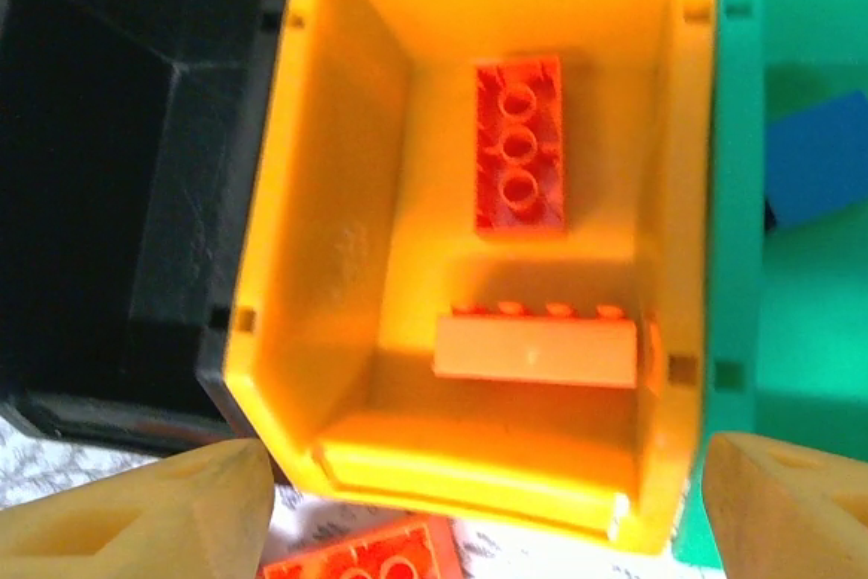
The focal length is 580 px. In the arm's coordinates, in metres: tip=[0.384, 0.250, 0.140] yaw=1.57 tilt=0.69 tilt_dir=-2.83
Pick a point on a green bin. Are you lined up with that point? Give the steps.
Green bin: pixel (834, 304)
Where the gripper would land if lowered vertically: (567, 409)
Error right in the picture ~ 0.091 m
Error up in the picture ~ 0.033 m
Picture right, in the arm's axes = (cos(yaw), sin(yaw)) = (cos(1.57), sin(1.57)) = (0.001, 1.000)
Picture up, in the arm's axes = (-sin(yaw), cos(yaw)) = (-1.000, 0.001)
Move = error right * picture right + error up * picture up = 0.091 * (0.001, 1.000) + 0.033 * (-1.000, 0.001) = (-0.033, 0.091) m
Goal = tip + move = (0.384, 0.250) + (-0.033, 0.091) = (0.351, 0.341) m
Distance to move = sqrt((-0.033)**2 + 0.091**2) = 0.097 m
Lined up (within 0.02 m)? 0.097 >= 0.02, so no
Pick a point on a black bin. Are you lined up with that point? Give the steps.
Black bin: pixel (127, 170)
Where the gripper would land if lowered vertically: (567, 409)
Error right in the picture ~ -0.184 m
Error up in the picture ~ 0.102 m
Picture right, in the arm's axes = (cos(yaw), sin(yaw)) = (cos(1.57), sin(1.57)) = (0.001, 1.000)
Picture up, in the arm's axes = (-sin(yaw), cos(yaw)) = (-1.000, 0.001)
Move = error right * picture right + error up * picture up = -0.184 * (0.001, 1.000) + 0.102 * (-1.000, 0.001) = (-0.102, -0.184) m
Goal = tip + move = (0.384, 0.250) + (-0.102, -0.184) = (0.282, 0.066) m
Distance to move = sqrt((-0.102)**2 + (-0.184)**2) = 0.210 m
Lined up (within 0.02 m)? 0.210 >= 0.02, so no
